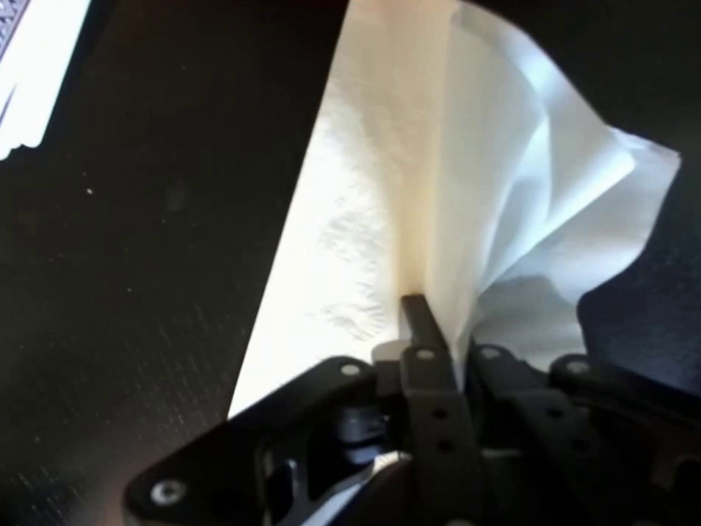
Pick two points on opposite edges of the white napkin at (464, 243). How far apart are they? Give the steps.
True size: about 9.9 cm
Opposite edges: (295, 193), (599, 283)
Apparent size = sqrt((599 - 295)^2 + (283 - 193)^2) = 317 px
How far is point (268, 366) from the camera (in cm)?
19.2
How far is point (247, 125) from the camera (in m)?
0.154
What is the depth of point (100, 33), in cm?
14.4
